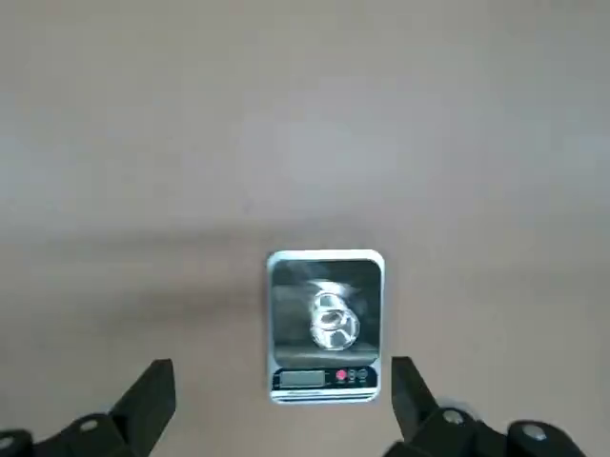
[request] Is a scale in the frame? Format: JSON
[reply] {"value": true}
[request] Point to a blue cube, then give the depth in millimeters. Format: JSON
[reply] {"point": null, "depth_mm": null}
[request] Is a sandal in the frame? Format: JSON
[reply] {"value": false}
